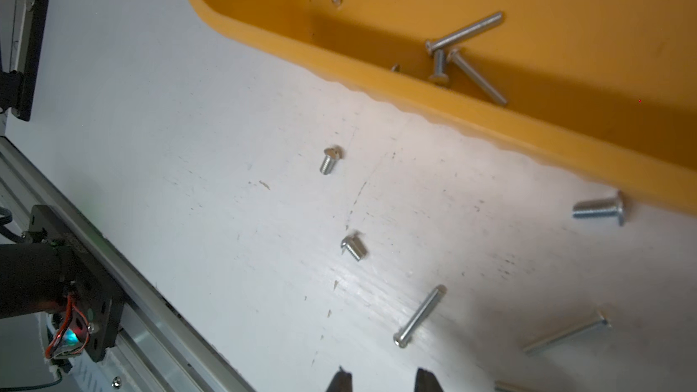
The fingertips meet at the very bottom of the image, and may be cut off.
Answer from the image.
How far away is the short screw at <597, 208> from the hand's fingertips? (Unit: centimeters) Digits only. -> 10
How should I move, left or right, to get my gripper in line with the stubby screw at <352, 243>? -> left
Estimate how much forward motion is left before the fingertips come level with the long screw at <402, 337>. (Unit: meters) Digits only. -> 0.04
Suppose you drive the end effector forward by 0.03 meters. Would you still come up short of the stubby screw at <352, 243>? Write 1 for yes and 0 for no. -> 1
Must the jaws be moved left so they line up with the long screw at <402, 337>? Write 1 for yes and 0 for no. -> 0
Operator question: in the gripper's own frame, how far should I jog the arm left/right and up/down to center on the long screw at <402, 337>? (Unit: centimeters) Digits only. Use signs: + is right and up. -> [1, -2]
